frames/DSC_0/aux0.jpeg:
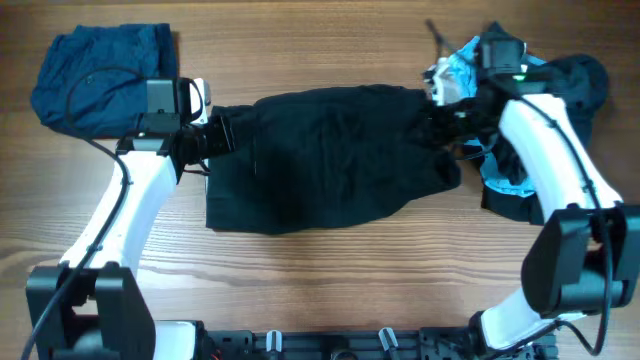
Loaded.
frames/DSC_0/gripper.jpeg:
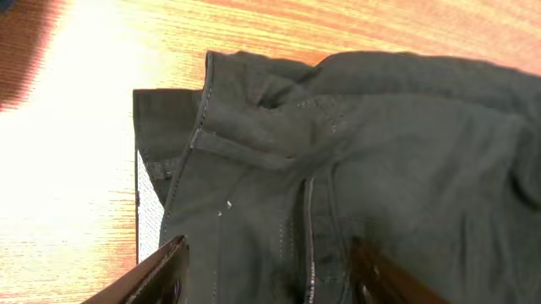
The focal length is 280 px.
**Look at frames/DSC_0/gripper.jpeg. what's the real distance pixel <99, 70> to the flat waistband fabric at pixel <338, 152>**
18.1 centimeters

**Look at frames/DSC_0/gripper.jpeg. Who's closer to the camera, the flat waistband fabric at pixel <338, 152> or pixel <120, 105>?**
pixel <120, 105>

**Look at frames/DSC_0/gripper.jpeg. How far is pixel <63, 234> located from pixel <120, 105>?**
8.8 centimeters

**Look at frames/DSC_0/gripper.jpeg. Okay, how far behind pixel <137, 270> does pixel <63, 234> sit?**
10.0 centimeters

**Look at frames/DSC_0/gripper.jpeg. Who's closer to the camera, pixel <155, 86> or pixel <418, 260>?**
pixel <155, 86>

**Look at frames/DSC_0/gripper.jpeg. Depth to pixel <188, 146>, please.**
18.1 centimeters

